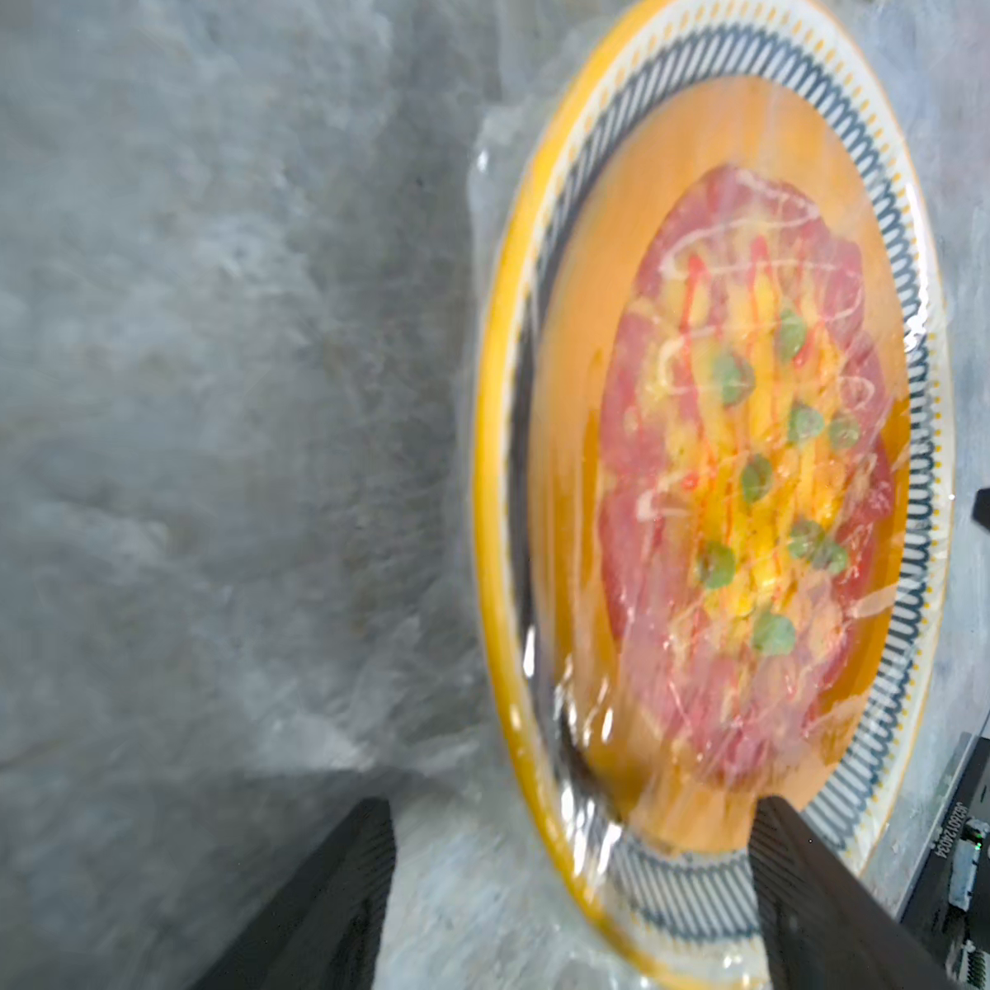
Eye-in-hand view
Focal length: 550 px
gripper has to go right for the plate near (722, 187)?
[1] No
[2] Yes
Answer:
[2] Yes
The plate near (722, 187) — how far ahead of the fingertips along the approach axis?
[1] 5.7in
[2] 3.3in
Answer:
[2] 3.3in
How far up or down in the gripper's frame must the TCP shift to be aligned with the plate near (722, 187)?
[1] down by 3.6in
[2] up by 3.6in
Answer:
[2] up by 3.6in
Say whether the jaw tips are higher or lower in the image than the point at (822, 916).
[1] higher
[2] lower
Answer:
[1] higher
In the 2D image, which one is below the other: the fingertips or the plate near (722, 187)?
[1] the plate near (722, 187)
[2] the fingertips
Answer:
[2] the fingertips
